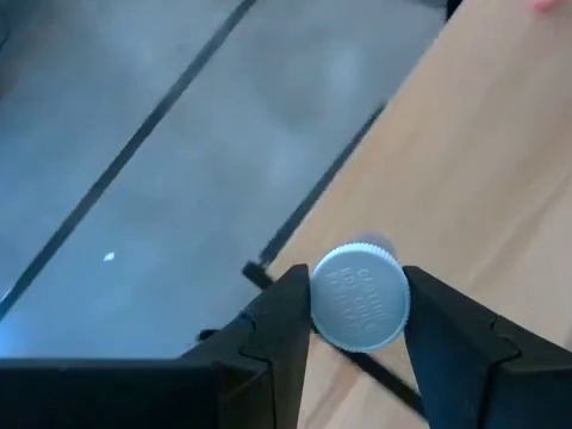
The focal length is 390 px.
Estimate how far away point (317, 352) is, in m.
0.417
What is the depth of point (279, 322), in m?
0.071
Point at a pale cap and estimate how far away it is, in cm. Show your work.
Position in the image: (360, 298)
Edge pixels: (334, 249), (383, 347)
Size in pixels = √((383 − 334)² + (347 − 249)²) = 110 px
Real size ≈ 2.7 cm
Depth = focal length × real size ÷ size in pixels = 390 × 2.7 ÷ 110 = 9.6 cm
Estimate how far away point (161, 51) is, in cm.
179.5
